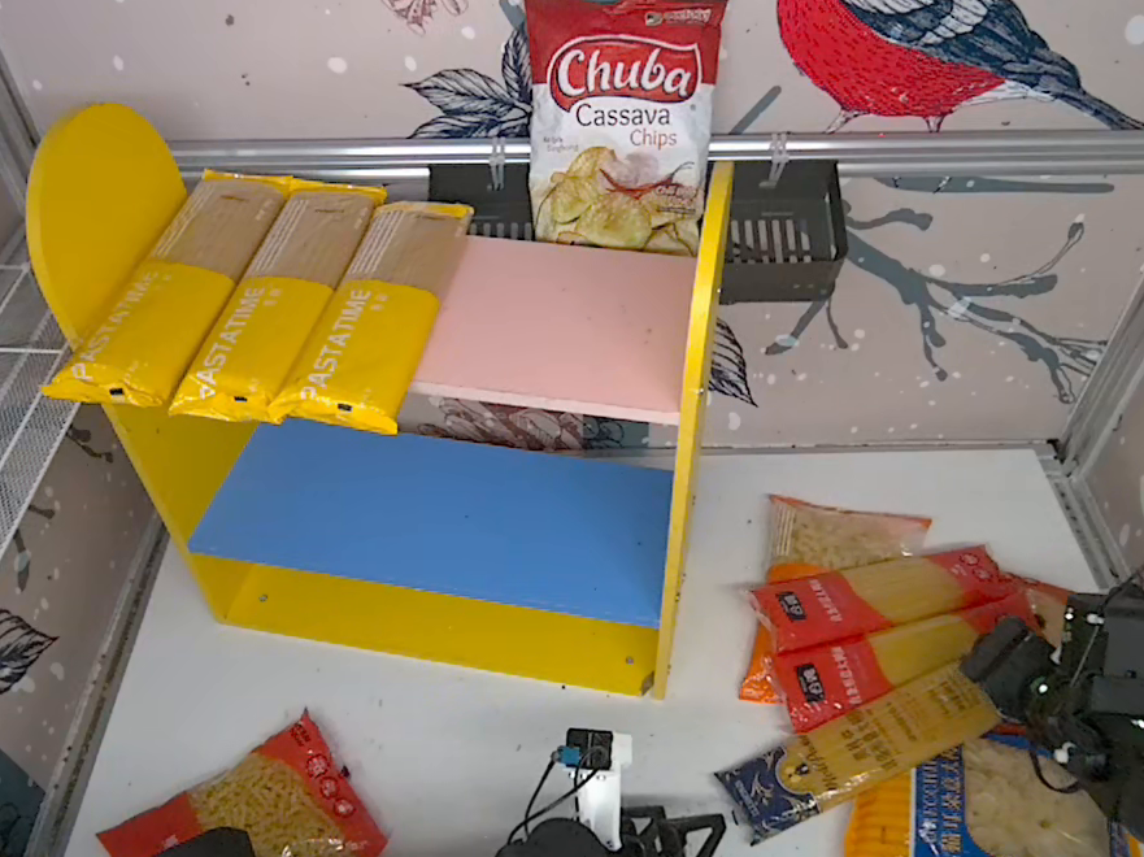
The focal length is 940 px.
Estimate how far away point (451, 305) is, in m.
0.783
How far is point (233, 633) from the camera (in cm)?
107.3
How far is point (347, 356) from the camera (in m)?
0.714
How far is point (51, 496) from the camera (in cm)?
102.1
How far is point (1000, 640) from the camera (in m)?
0.820
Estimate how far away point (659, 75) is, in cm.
85.8
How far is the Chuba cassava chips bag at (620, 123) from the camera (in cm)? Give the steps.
Actual span ~ 17.0 cm
Opposite edges: (529, 119), (711, 127)
Span in the image = sqrt((711 - 529)**2 + (127 - 119)**2) = 182 px
Distance = focal length * actual span / span in the image = 940 * 17.0 / 182 = 87.8 cm
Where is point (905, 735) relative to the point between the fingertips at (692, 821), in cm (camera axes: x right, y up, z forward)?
21.3, 5.5, 8.7
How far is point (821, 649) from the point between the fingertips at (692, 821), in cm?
25.5
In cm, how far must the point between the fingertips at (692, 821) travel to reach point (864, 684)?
25.6
